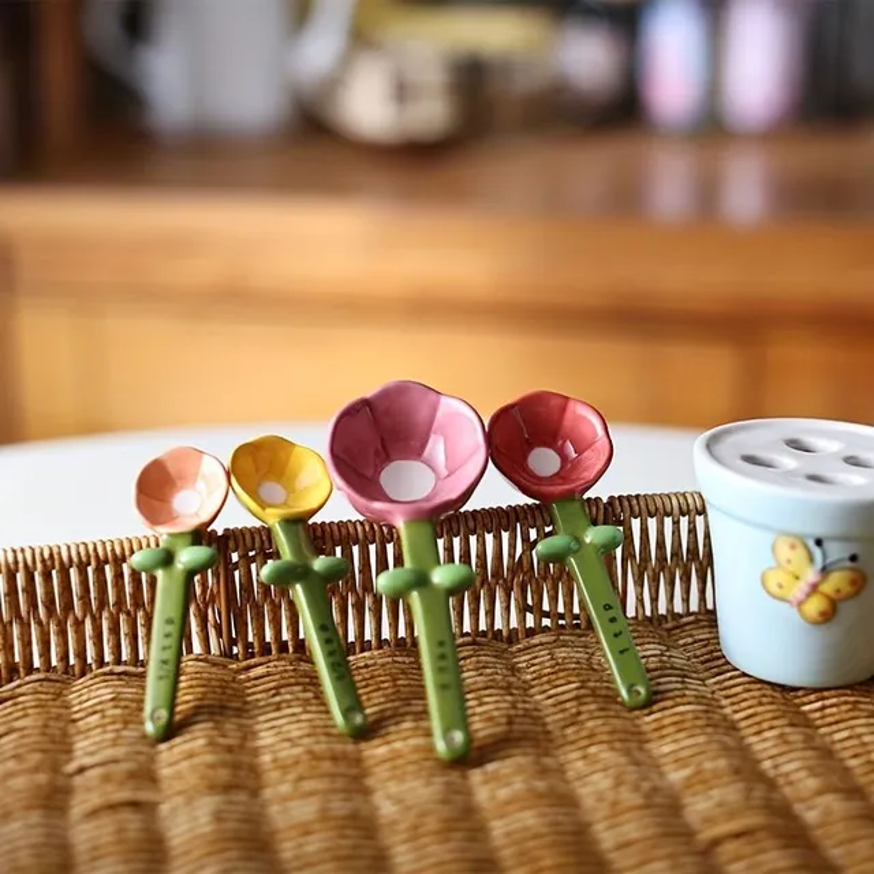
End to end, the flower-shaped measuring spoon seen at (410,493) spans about 11.7 centimeters.
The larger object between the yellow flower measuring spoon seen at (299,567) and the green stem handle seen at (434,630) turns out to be the yellow flower measuring spoon.
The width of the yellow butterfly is 2.8 centimeters.
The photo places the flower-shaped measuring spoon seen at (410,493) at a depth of 64.0 centimeters.
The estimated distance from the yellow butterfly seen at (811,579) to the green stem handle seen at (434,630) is 11.6 centimeters.
